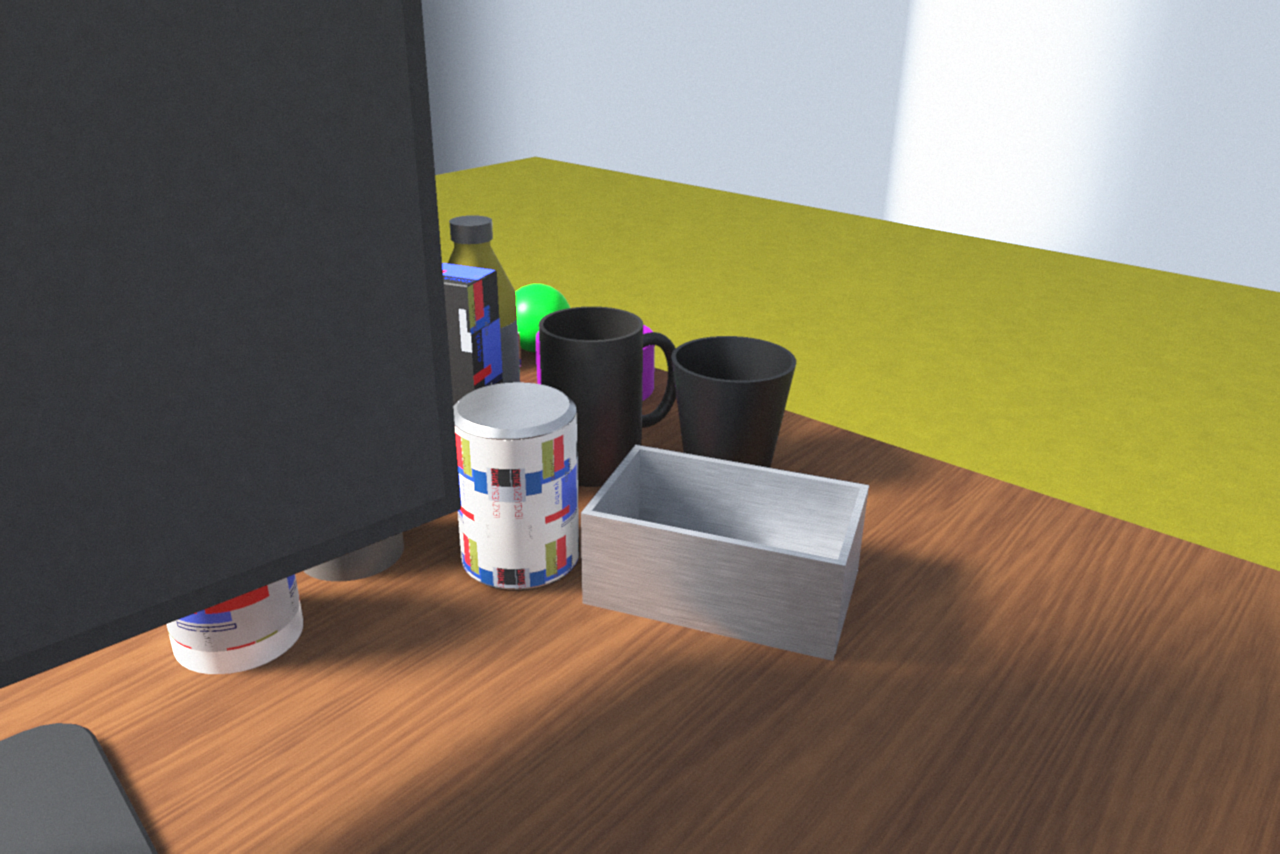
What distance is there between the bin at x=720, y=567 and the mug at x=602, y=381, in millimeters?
189 mm
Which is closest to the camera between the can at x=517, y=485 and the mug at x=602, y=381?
the can
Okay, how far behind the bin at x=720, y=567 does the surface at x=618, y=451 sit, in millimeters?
166 mm
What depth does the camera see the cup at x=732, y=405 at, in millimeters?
660 mm
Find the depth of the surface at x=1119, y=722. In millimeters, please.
495 mm
